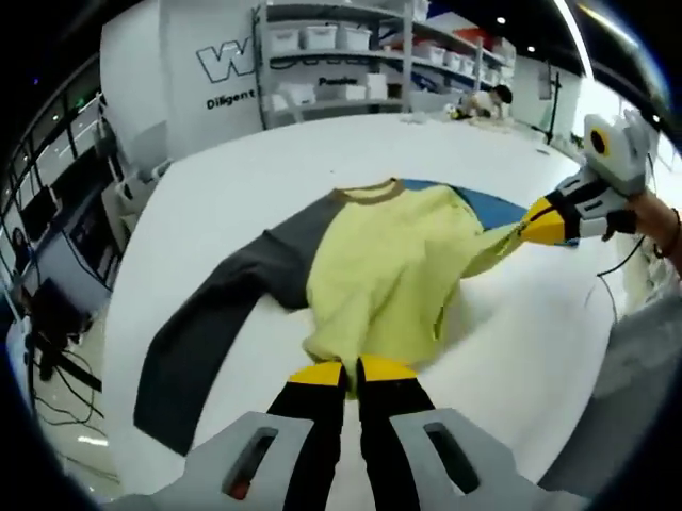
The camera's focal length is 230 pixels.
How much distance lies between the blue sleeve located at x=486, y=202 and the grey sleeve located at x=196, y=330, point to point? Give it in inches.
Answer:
Close to 20 in.
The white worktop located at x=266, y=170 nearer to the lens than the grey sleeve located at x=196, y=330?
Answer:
no
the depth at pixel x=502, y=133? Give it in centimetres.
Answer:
Roughly 96 cm.
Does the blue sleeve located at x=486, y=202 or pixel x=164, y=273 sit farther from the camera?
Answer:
The blue sleeve located at x=486, y=202, by depth.
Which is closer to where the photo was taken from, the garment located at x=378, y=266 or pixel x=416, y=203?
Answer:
The garment located at x=378, y=266 sits closer.
